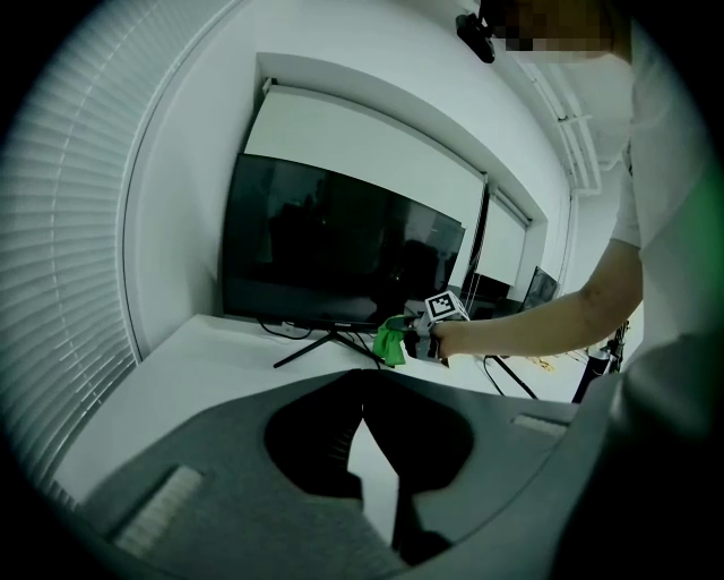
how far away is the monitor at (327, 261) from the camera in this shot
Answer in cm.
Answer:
~38.7 centimeters.
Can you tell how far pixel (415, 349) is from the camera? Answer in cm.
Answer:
~40.5 centimeters.
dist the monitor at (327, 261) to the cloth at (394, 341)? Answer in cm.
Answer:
~26.7 centimeters.
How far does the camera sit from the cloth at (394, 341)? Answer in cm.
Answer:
~43.5 centimeters.
